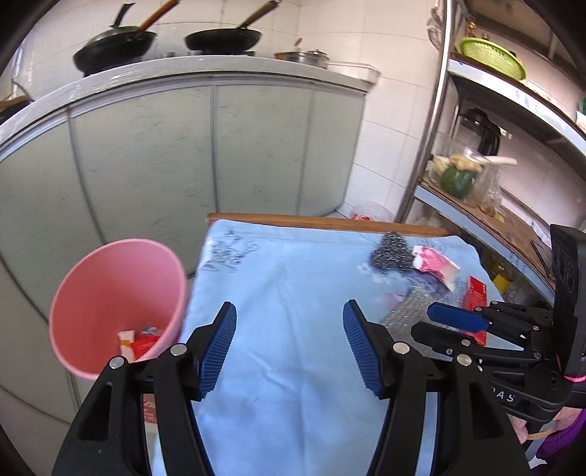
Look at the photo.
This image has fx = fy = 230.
Input: At which pixel can you see a pink bin, and how far away, in cm? Don't guess: give n/a if it isn't shown.
Output: (x=117, y=304), 31.1 centimeters
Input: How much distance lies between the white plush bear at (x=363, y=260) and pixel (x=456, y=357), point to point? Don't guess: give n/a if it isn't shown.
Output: n/a
Input: Point to the metal shelf rack. Don't guess: give n/a if it isn't shown.
Output: (x=473, y=226)
Input: Locate the light blue cloth with one point. Don't guess: give n/a if it isn't shown.
Output: (x=293, y=293)
